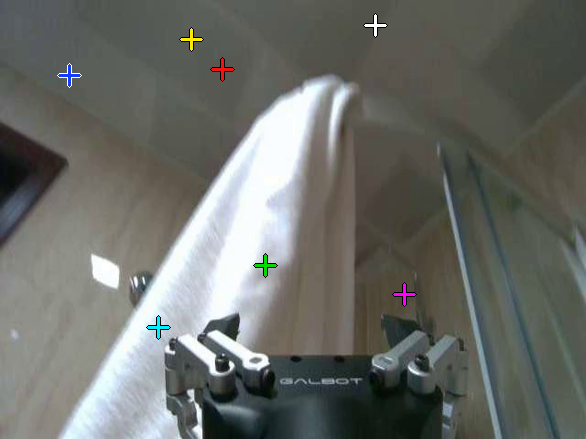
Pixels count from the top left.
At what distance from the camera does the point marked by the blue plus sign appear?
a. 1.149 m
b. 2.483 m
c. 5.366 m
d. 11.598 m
a
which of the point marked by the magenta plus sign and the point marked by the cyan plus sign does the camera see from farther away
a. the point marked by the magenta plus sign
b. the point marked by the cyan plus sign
a
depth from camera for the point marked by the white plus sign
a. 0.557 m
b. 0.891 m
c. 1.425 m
b
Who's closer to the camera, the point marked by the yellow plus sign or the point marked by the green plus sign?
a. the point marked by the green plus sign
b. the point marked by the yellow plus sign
a
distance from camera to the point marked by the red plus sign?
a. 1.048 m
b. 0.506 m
a
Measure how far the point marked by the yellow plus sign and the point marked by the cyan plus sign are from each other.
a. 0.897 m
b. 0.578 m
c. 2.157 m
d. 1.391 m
a
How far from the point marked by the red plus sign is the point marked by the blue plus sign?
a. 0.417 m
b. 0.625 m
b
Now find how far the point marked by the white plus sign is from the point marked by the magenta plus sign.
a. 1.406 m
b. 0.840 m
b
